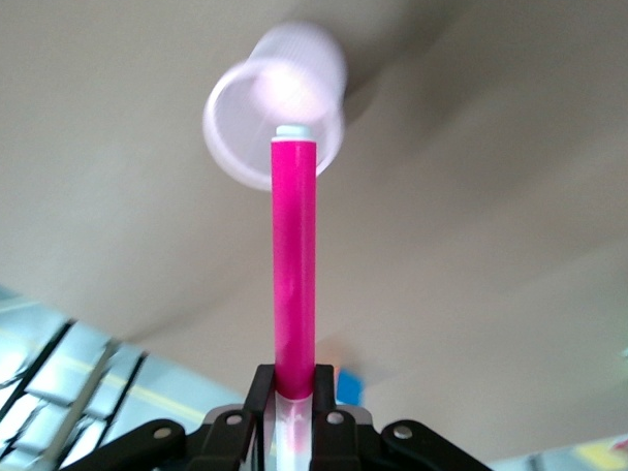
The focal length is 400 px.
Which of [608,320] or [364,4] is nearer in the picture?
[364,4]

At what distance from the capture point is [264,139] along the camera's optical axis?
32.6 centimetres

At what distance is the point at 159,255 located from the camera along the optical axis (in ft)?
1.632

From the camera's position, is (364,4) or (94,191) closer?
(364,4)

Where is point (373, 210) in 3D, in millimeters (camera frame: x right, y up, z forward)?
(61, 26, 413)

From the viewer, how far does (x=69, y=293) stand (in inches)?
22.59

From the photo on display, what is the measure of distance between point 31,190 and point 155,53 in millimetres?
242

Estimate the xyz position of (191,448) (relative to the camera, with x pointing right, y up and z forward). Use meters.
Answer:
(-0.034, -0.060, 0.111)

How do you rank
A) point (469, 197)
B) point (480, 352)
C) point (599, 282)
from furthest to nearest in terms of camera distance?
point (480, 352)
point (599, 282)
point (469, 197)

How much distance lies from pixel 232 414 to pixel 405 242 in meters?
0.345

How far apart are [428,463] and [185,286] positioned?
48.1cm

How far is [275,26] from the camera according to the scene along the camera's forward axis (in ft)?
1.002

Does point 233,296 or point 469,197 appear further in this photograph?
point 233,296

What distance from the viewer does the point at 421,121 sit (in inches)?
13.52

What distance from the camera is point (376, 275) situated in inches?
18.77

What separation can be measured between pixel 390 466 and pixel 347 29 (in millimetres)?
293

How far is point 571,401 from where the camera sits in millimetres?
621

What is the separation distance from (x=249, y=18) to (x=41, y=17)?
0.556 feet

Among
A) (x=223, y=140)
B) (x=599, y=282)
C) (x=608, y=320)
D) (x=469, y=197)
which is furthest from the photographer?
(x=608, y=320)

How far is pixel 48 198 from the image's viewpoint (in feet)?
1.491

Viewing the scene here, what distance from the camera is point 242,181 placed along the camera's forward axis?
0.408 metres

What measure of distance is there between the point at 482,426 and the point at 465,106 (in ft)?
2.016

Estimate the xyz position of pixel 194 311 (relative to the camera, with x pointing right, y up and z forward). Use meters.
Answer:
(-0.169, -0.108, 0.569)
